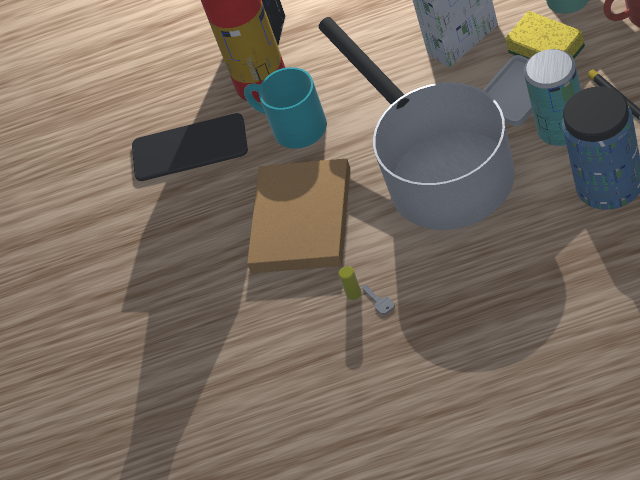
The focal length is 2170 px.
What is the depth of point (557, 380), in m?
2.59
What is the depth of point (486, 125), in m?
2.83
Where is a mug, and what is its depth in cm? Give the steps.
Position in the image: (290, 107)
Opposite edges: (271, 73), (307, 145)
Span in the image = √((307 − 271)² + (145 − 73)²) = 80 px
Real span ≈ 10.8 cm
Distance = focal length × real span ÷ span in the image = 2170 × 10.8 ÷ 80 = 292.9 cm
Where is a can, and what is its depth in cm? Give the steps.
Position in the image: (551, 91)
Opposite edges: (546, 50), (565, 145)
Span in the image = √((565 − 546)² + (145 − 50)²) = 97 px
Real span ≈ 13.1 cm
Distance = focal length × real span ÷ span in the image = 2170 × 13.1 ÷ 97 = 293.1 cm
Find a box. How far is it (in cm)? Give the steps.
Position in the image: (299, 216)
Opposite edges: (253, 211), (345, 219)
Span in the image = √((345 − 253)² + (219 − 211)²) = 92 px
Real span ≈ 12.6 cm
Distance = focal length × real span ÷ span in the image = 2170 × 12.6 ÷ 92 = 297.2 cm
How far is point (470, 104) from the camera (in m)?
2.81
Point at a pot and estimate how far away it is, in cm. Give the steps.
Position in the image: (436, 146)
Opposite edges: (374, 131), (476, 87)
Span in the image = √((476 − 374)² + (131 − 87)²) = 111 px
Real span ≈ 14.3 cm
Distance = focal length × real span ÷ span in the image = 2170 × 14.3 ÷ 111 = 279.6 cm
